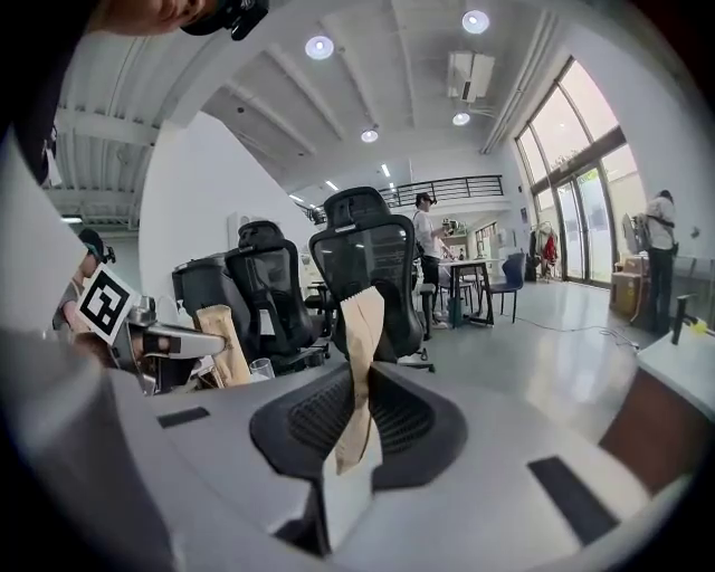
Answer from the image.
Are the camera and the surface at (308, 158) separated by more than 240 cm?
Yes.
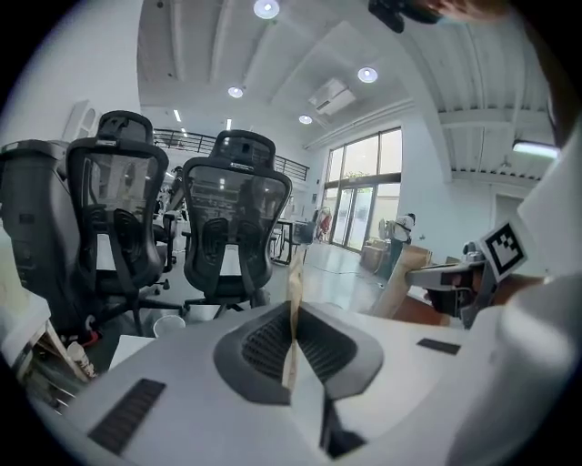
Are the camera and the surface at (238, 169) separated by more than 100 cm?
No.
